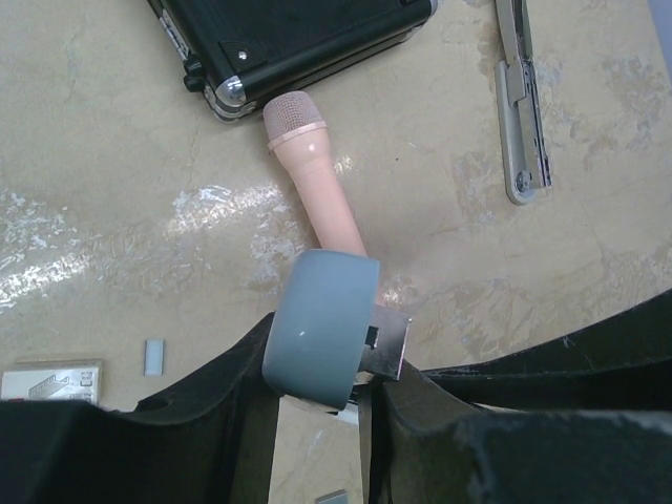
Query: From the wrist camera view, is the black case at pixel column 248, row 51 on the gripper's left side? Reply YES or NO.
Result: YES
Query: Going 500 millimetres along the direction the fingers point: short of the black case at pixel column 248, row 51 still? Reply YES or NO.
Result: NO
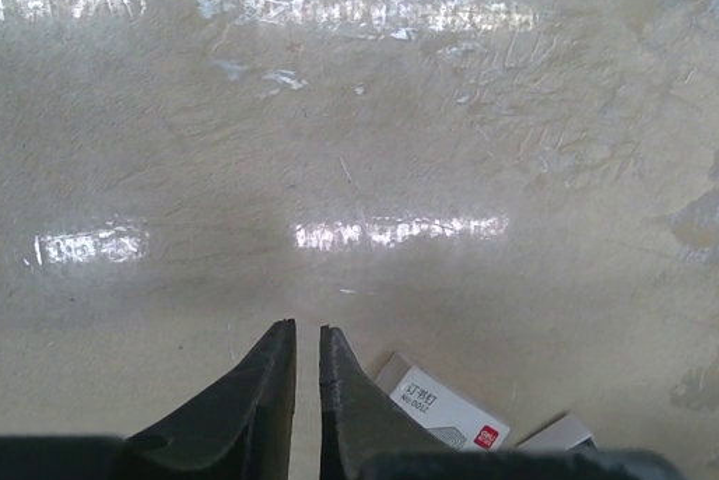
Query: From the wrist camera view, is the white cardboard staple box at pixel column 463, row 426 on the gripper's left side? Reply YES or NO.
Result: NO
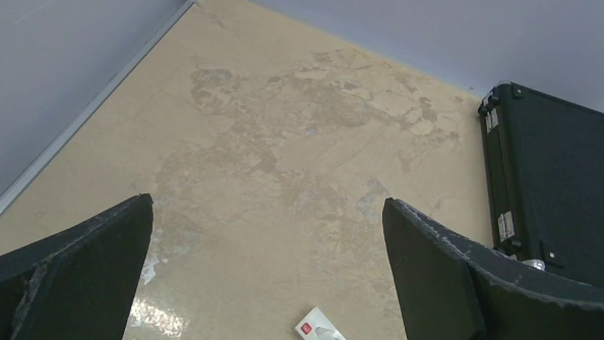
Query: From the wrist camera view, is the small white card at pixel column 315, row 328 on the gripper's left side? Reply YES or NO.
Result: NO
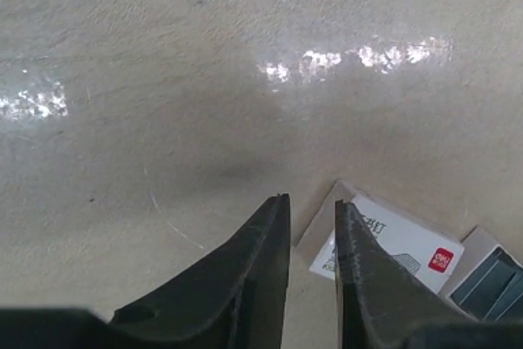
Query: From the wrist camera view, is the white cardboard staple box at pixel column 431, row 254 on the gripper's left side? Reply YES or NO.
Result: NO
